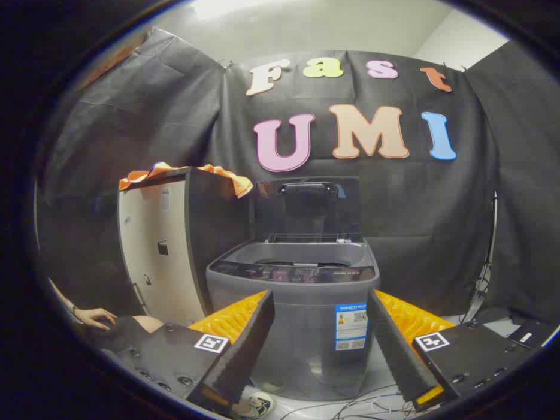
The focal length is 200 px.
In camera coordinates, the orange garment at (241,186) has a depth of 55.5 centimeters.
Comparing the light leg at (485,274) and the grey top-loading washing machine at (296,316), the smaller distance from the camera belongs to the grey top-loading washing machine.
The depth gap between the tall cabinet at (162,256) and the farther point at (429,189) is 22.2 centimeters.
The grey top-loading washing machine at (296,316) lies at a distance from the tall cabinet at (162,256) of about 34.7 centimeters.
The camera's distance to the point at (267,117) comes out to 85.5 centimeters.
